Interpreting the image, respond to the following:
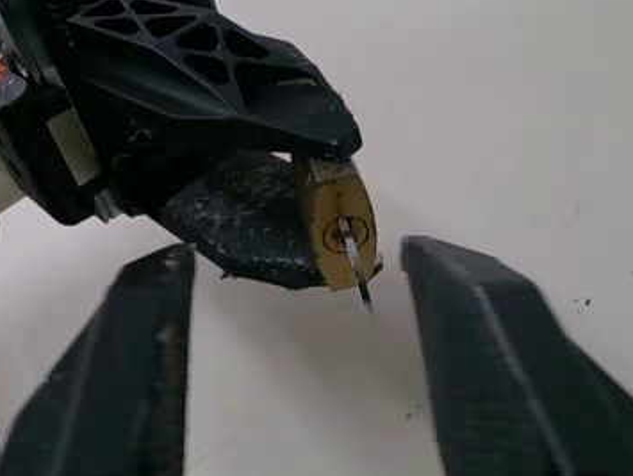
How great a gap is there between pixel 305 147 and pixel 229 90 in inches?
0.68

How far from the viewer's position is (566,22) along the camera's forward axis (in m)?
0.343

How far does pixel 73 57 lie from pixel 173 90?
0.032m

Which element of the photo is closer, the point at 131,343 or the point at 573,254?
the point at 131,343

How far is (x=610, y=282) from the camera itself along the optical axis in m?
0.247

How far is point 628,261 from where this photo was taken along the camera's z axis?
24.9 cm

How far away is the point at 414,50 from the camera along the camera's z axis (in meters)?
0.379

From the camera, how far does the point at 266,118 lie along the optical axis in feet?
0.374

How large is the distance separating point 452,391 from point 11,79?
11.4 centimetres

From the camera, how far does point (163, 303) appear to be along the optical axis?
0.078 m

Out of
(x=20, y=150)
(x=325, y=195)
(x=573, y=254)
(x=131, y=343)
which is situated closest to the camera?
(x=131, y=343)

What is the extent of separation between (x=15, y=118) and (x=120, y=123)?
22 millimetres

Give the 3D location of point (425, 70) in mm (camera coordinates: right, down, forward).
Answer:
(55, -85, 363)

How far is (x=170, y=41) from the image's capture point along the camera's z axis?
127 millimetres

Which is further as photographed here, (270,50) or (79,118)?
(79,118)

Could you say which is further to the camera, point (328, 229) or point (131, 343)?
point (328, 229)

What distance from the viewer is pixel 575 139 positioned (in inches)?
11.51

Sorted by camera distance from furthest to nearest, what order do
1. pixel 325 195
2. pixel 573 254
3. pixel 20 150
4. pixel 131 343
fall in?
pixel 573 254
pixel 20 150
pixel 325 195
pixel 131 343

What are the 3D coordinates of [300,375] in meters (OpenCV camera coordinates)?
(-0.007, 0.052, 0.271)

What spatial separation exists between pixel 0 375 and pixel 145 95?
26.3cm

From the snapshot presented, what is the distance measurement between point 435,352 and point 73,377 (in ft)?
0.144

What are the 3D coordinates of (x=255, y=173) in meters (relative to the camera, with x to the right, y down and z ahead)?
(-0.014, -0.015, 0.162)

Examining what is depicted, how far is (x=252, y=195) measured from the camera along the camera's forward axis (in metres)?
0.157
